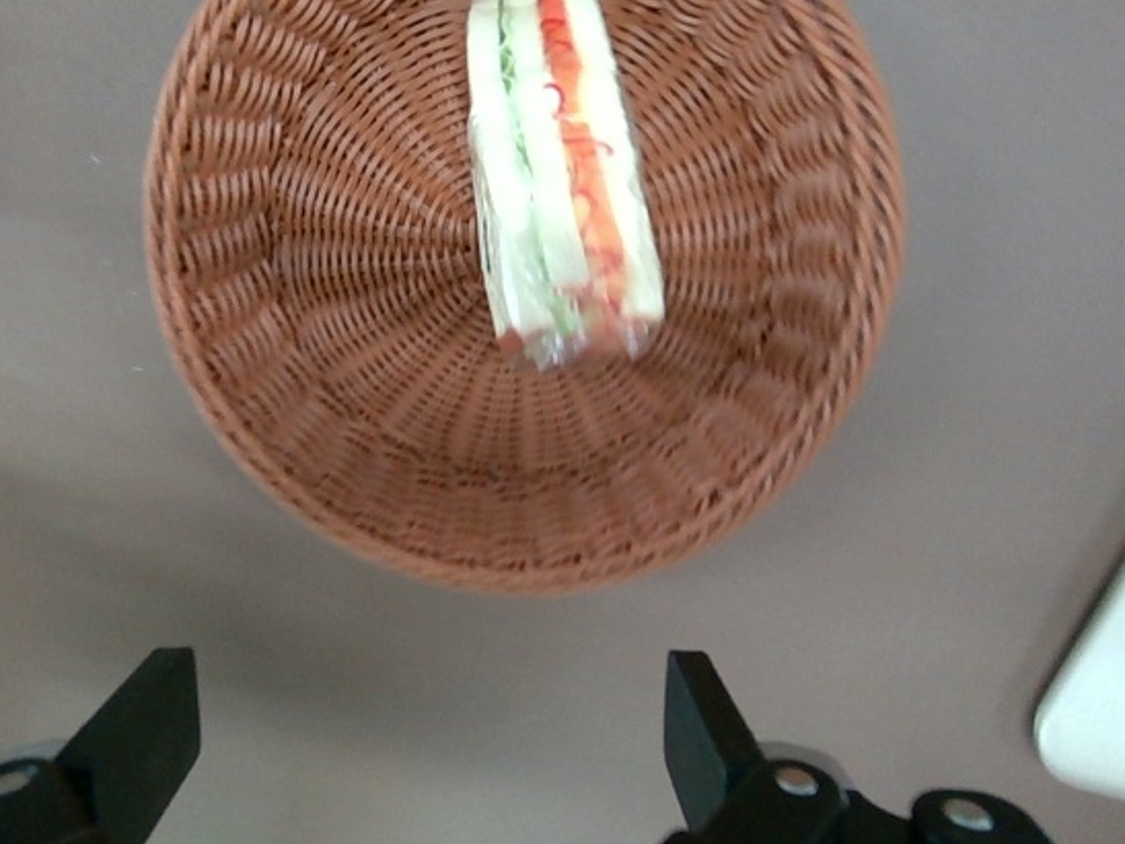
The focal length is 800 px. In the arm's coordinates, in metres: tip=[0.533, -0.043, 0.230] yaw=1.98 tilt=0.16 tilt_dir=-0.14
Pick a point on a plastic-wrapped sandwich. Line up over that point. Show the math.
Plastic-wrapped sandwich: pixel (570, 266)
Where the gripper would land: (507, 379)
Error right in the picture ≈ 0.027 m
Error up in the picture ≈ 0.067 m
Picture right, in the arm's axes = (cos(yaw), sin(yaw)) = (cos(1.98), sin(1.98)) = (-0.398, 0.917)
Picture up, in the arm's axes = (-sin(yaw), cos(yaw)) = (-0.917, -0.398)
Move = error right × picture right + error up × picture up = 0.027 × (-0.398, 0.917) + 0.067 × (-0.917, -0.398) = (-0.072, -0.002) m
Goal = tip + move = (0.533, -0.043) + (-0.072, -0.002) = (0.461, -0.045) m
Distance to move = √((-0.072)² + (-0.002)²) = 0.072 m
Lined up to begin with (within 0.02 m)? 0.072 ≥ 0.02, so no
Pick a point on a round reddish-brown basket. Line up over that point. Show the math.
Round reddish-brown basket: pixel (311, 190)
Where the gripper would land: (507, 379)
Error right in the picture ≈ -0.085 m
Error up in the picture ≈ 0.085 m
Picture right, in the arm's axes = (cos(yaw), sin(yaw)) = (cos(1.98), sin(1.98)) = (-0.398, 0.917)
Picture up, in the arm's axes = (-sin(yaw), cos(yaw)) = (-0.917, -0.398)
Move = error right × picture right + error up × picture up = -0.085 × (-0.398, 0.917) + 0.085 × (-0.917, -0.398) = (-0.044, -0.112) m
Goal = tip + move = (0.533, -0.043) + (-0.044, -0.112) = (0.489, -0.155) m
Distance to move = √((-0.044)² + (-0.112)²) = 0.120 m
Lined up to begin with (within 0.02 m)? 0.120 ≥ 0.02, so no
